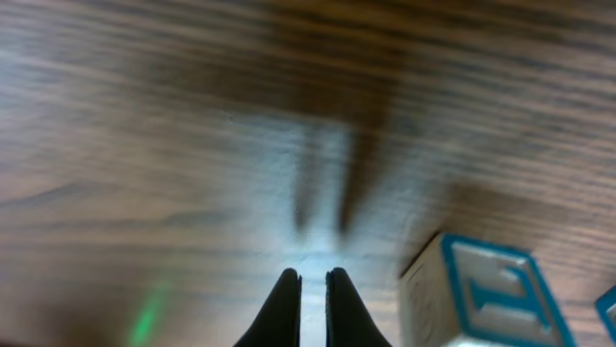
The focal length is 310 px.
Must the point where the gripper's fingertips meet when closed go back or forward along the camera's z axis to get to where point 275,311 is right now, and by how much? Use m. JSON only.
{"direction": "back", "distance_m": 0.027}

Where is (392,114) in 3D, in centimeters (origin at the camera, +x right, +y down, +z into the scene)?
(1.8, -1.3, 6.8)

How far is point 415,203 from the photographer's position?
84 millimetres

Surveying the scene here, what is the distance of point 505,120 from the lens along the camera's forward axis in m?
0.065

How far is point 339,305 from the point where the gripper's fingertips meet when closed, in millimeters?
26

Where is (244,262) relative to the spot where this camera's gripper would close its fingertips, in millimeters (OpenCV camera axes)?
(-23, -1, 19)

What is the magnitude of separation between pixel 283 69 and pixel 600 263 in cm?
10.4

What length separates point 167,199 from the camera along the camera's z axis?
0.318 ft

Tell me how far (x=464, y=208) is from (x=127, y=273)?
0.134 metres

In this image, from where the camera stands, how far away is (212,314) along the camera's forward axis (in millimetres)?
150

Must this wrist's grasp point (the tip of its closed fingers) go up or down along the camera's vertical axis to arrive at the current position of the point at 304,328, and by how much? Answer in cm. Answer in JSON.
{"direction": "down", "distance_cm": 3.8}

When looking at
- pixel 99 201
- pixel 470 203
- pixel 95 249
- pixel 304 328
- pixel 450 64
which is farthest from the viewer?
pixel 304 328

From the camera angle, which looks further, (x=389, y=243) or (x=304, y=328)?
(x=304, y=328)

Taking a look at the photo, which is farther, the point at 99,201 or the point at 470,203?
the point at 99,201

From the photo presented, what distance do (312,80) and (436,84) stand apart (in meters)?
0.025

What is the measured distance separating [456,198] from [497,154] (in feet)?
0.050

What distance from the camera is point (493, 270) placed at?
0.273 ft

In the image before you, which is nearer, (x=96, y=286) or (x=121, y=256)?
(x=121, y=256)

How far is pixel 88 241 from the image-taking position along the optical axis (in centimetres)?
12.0

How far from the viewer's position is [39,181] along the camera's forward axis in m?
0.100

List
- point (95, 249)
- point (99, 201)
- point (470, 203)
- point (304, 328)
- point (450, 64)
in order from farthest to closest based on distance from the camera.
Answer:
point (304, 328) > point (95, 249) > point (99, 201) > point (470, 203) > point (450, 64)

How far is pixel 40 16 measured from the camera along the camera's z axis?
0.064 meters

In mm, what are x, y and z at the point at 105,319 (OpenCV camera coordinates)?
(-114, 81, 174)

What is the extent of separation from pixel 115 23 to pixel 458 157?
0.079 m

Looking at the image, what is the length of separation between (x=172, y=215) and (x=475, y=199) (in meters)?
0.090

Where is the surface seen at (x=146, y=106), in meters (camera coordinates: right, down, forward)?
(-0.039, -0.016, 0.075)

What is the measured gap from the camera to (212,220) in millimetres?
101
